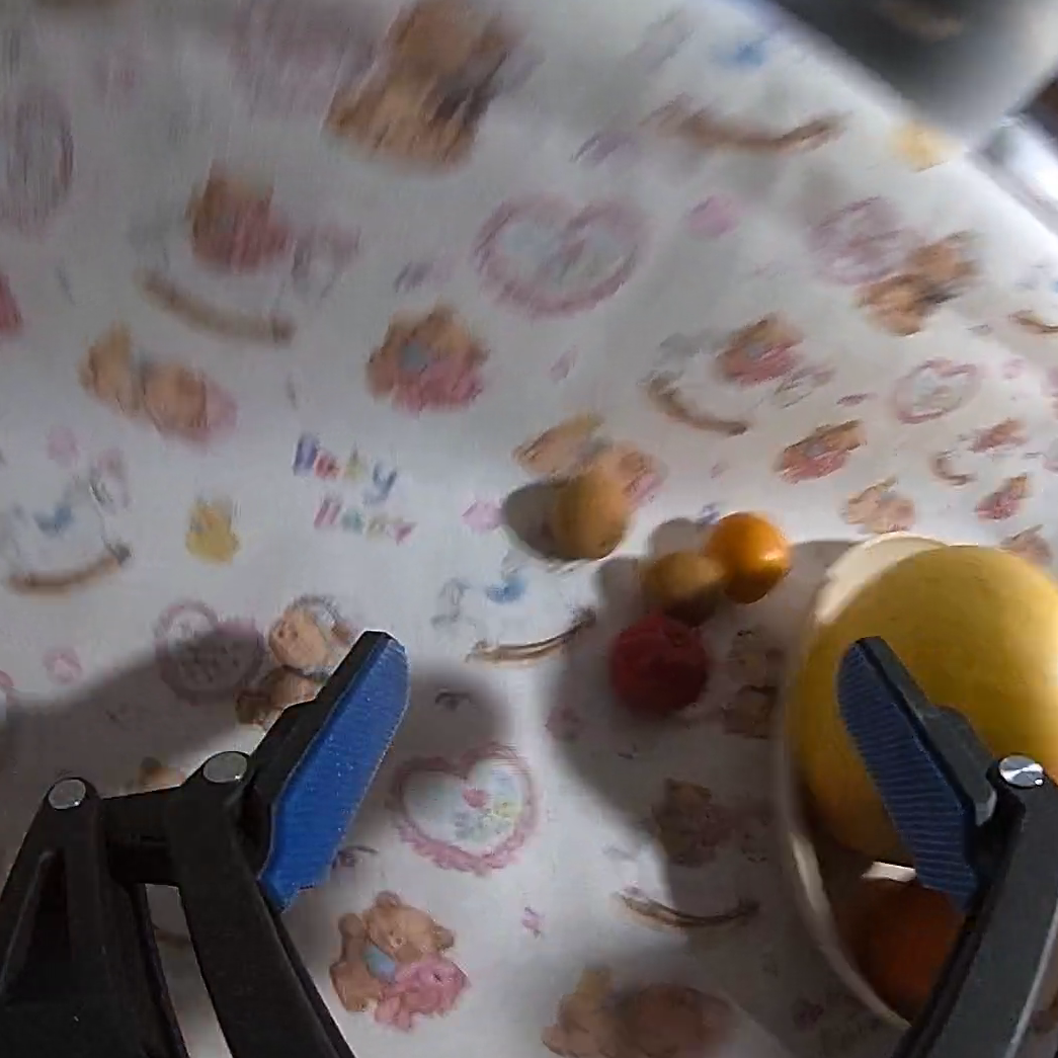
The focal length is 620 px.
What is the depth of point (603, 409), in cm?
17.1
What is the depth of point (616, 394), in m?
0.17
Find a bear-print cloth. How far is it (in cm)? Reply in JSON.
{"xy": [179, 414], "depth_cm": 13.9}
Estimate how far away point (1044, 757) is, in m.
0.10
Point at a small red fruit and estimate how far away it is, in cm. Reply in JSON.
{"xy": [658, 661], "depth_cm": 15.8}
